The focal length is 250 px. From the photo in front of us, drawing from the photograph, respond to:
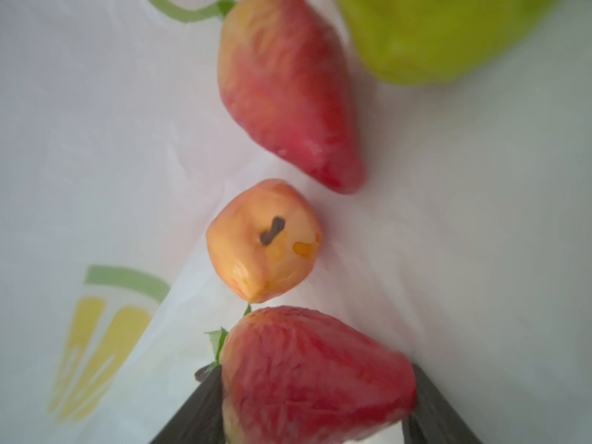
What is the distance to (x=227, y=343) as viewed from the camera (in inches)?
3.73

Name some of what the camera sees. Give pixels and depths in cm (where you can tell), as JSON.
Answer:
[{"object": "green toy pear", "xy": [431, 34]}, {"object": "small pink-orange toy peach", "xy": [264, 239], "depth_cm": 11.2}, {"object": "glossy red toy strawberry", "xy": [315, 365], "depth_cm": 7.9}]

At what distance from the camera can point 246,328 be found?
0.092 m

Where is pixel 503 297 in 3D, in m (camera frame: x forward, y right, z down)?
(0.067, 0.059, 0.020)

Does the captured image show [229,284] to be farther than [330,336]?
Yes

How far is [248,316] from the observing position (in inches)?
3.83

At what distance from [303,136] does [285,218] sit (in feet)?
0.132

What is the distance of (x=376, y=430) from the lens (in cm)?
7.6

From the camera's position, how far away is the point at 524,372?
6.4 cm

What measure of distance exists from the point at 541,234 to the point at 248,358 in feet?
0.297

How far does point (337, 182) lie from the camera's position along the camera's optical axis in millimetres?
95

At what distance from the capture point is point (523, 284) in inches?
2.51

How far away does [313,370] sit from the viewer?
7.8 cm

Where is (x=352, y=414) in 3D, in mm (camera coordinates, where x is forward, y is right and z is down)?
(73, 17, 55)

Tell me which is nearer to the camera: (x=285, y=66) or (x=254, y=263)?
(x=285, y=66)

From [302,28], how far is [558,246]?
89 mm

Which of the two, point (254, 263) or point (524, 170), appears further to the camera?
point (254, 263)

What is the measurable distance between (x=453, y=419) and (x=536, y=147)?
0.222ft
